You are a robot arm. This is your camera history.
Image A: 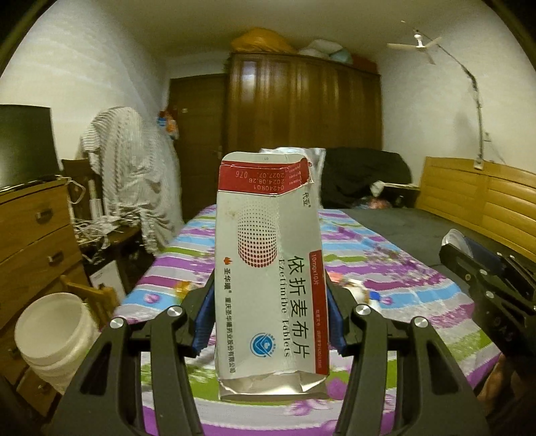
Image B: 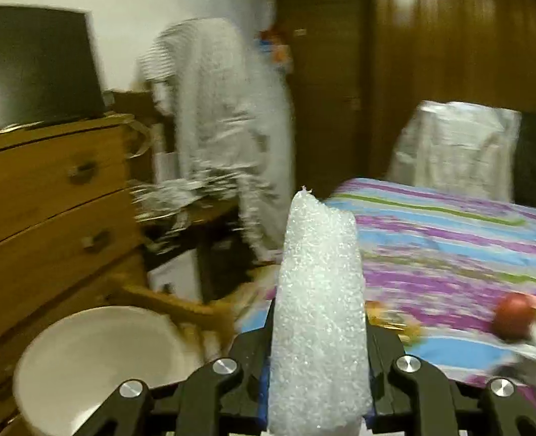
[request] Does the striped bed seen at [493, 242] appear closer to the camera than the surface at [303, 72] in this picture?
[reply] yes
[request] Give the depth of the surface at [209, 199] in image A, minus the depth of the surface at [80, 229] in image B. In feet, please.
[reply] 6.7 feet
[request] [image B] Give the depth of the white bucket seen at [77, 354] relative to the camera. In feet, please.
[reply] about 1.3 feet
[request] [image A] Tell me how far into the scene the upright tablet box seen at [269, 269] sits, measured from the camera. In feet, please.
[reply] about 0.3 feet
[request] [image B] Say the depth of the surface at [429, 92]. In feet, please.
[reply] about 6.0 feet
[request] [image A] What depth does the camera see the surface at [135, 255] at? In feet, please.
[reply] about 3.6 feet
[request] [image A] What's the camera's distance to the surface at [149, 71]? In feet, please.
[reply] about 5.5 feet
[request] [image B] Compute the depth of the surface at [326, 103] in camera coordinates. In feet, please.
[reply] about 8.5 feet
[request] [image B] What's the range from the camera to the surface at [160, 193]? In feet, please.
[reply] about 4.1 feet
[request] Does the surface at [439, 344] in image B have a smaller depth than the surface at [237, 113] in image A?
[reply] yes
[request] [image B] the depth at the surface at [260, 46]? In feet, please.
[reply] about 7.9 feet
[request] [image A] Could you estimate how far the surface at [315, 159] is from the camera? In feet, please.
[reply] about 6.4 feet
